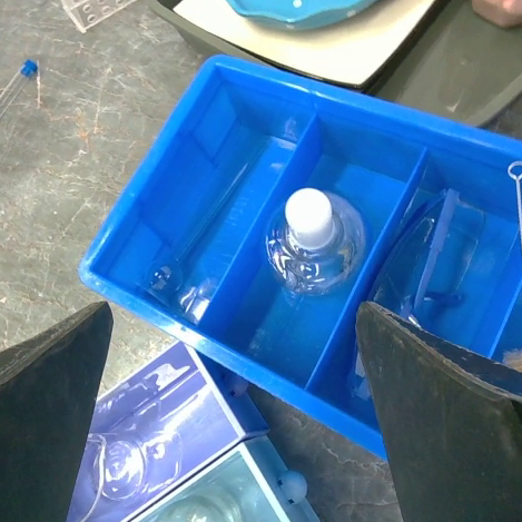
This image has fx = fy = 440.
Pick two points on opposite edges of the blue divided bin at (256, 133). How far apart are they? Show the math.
True size ≈ 19.8 cm
Opposite edges: (312, 415), (403, 107)
Size in pixels = √((403 - 312)² + (415 - 107)²) = 321 px
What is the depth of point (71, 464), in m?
0.115
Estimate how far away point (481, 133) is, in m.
0.260
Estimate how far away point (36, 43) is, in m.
0.515
